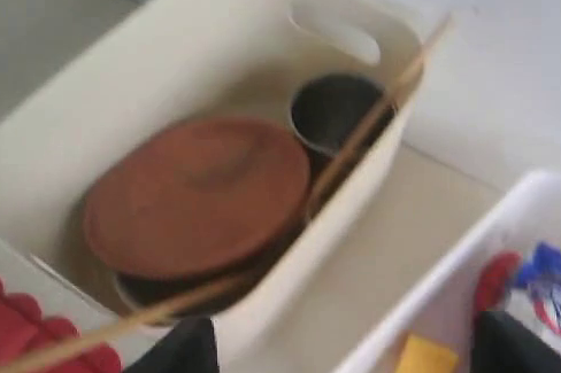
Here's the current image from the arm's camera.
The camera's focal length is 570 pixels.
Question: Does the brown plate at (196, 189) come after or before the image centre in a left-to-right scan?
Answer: before

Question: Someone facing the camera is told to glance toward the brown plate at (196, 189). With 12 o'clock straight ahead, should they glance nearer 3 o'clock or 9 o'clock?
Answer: 3 o'clock

